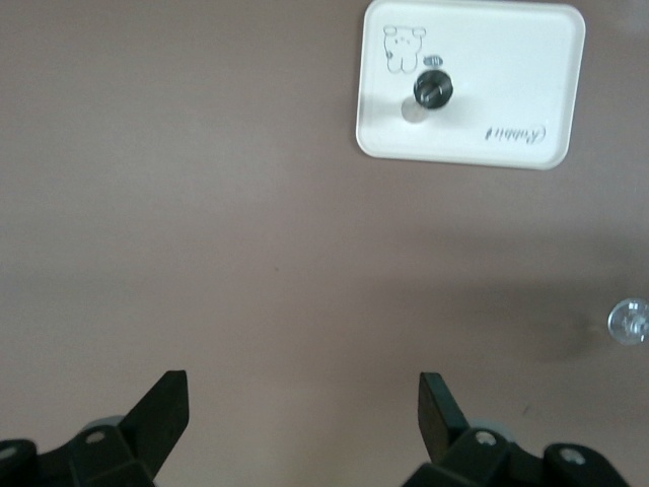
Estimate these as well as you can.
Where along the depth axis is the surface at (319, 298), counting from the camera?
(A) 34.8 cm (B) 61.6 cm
(B)
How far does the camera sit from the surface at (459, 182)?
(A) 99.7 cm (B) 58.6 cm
(B)
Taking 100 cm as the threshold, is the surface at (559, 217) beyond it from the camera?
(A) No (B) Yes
(A)
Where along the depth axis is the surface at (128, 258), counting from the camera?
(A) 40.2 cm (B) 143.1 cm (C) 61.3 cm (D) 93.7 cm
(C)
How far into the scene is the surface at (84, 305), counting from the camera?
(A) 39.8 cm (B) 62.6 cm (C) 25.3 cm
(B)
